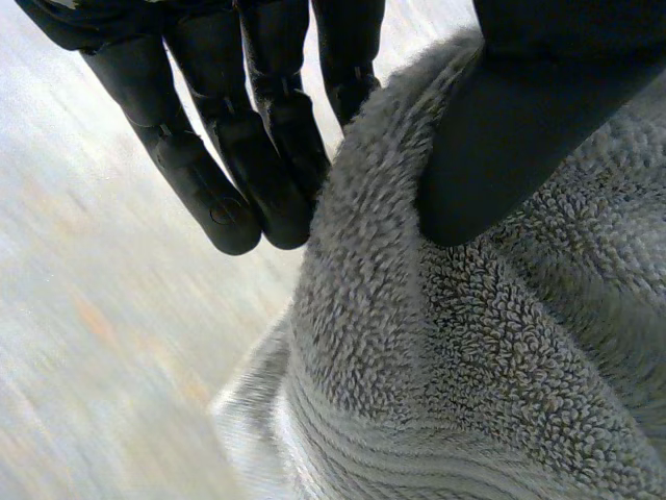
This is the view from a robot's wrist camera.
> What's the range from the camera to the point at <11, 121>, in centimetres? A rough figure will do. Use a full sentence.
The point at <11, 121> sits 55 centimetres from the camera.
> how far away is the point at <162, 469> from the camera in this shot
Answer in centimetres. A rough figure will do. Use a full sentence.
The point at <162, 469> lies at roughly 48 centimetres from the camera.
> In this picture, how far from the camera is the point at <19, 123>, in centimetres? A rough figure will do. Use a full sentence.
The point at <19, 123> appears at a camera distance of 55 centimetres.
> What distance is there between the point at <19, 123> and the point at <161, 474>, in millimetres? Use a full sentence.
The actual distance between the point at <19, 123> and the point at <161, 474> is close to 499 millimetres.
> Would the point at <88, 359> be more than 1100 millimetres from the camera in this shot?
Nope
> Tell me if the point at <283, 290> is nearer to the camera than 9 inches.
Nope
